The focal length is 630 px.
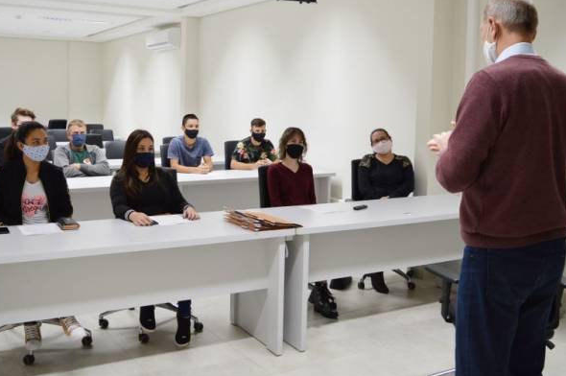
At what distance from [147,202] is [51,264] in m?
0.86

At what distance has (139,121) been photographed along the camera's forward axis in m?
12.0

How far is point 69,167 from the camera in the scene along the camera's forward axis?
18.6 ft

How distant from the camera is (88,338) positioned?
12.4ft

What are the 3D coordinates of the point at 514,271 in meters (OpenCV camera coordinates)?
(0.67, 0.24, 1.86)

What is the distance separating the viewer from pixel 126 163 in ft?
12.6

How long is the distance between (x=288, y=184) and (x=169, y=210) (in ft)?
3.19

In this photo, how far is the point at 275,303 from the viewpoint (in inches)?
146

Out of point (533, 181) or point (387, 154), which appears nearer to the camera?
point (533, 181)

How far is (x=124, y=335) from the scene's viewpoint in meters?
4.00

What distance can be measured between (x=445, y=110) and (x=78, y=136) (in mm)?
3305

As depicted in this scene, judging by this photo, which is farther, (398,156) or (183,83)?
(183,83)

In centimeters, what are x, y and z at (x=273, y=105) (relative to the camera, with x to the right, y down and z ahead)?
(-12, -104, 790)

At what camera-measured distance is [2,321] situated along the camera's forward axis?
307cm

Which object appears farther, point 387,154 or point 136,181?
point 387,154

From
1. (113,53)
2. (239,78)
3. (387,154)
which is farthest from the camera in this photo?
(113,53)

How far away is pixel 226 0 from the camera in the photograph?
7913mm

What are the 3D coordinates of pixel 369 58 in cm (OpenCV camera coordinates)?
(87, -131, 636)

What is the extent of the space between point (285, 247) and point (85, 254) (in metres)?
1.19

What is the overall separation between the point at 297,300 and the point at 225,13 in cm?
594

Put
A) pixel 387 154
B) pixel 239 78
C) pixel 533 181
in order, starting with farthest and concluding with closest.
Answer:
pixel 239 78
pixel 387 154
pixel 533 181

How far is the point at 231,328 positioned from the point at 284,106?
4030 millimetres

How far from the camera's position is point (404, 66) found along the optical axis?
5.95 metres
